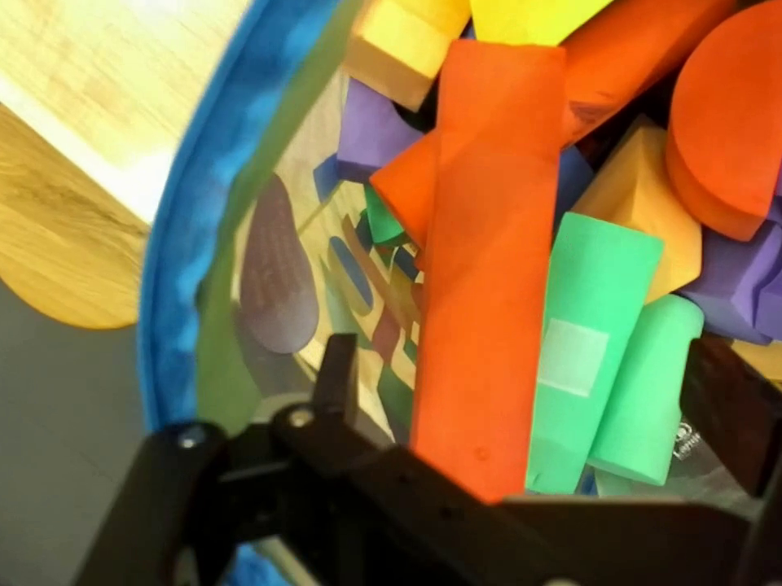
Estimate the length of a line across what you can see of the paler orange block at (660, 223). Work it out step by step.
Physical size ≈ 6.3 cm
Opposite edges: (608, 157), (700, 273)
Size in the image = √((700 - 608)² + (273 - 157)²) = 148 px
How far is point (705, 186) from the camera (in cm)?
20.7
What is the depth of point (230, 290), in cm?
15.8
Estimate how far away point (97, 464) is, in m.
1.85
